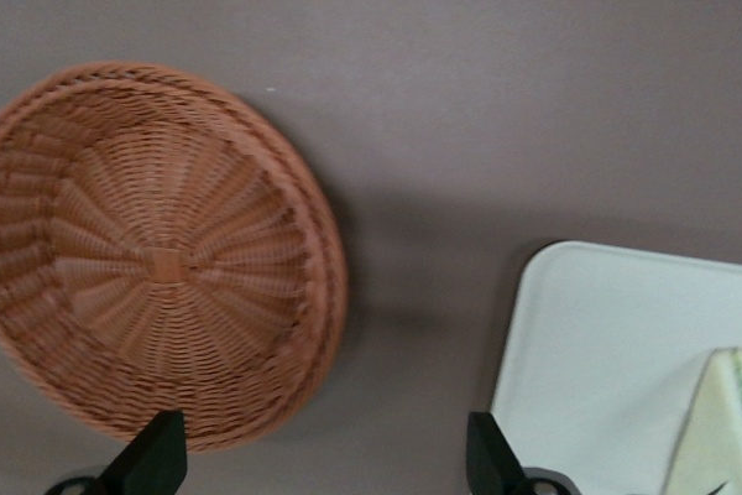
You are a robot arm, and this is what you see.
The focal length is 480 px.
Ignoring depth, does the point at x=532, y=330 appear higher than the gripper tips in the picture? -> Yes.
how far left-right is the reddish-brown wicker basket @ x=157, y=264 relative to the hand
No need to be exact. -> Something like 15 cm left.
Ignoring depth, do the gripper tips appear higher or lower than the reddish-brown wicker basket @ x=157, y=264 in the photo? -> In the photo, the gripper tips appear lower than the reddish-brown wicker basket @ x=157, y=264.
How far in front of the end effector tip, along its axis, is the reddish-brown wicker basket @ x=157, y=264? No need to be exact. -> I'd say 23 cm.
